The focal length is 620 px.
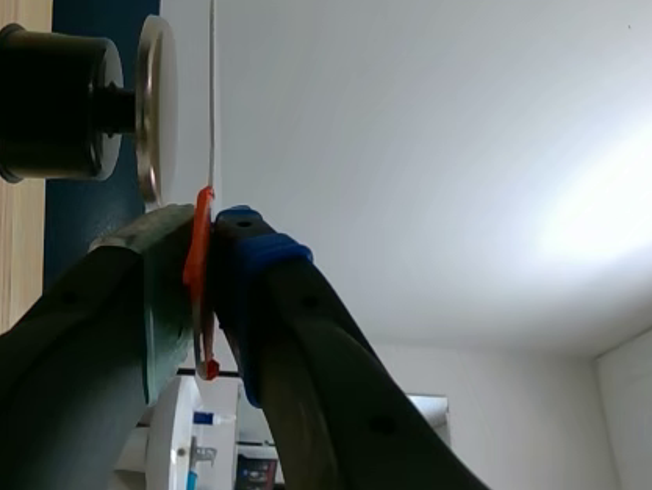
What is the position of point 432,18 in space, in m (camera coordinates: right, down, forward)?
(0.191, -0.410, 1.104)

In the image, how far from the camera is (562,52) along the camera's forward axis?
1.179m

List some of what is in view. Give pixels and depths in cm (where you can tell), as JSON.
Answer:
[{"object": "plate", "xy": [213, 74]}, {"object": "metal disc", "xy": [155, 110], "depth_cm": 13.0}, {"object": "stopper", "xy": [55, 102], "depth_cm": 13.0}]

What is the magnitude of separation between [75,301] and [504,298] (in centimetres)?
220.4

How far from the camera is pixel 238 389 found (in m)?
2.529

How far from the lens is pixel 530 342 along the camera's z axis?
256.0 cm

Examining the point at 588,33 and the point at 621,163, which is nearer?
the point at 588,33

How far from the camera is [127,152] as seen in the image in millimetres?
564

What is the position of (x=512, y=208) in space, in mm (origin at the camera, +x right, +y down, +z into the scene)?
(488, -98, 1671)

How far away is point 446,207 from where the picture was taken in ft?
5.489

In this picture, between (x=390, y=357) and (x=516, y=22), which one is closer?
(x=516, y=22)

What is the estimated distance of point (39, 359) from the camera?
0.072 m

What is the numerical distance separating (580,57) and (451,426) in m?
1.739

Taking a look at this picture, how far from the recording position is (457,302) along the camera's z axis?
222.3 cm

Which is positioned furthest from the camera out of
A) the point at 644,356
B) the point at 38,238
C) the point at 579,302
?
the point at 644,356

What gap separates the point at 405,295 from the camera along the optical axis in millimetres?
2176

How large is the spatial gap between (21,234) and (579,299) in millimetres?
2062

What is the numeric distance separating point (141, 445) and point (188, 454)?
191 millimetres
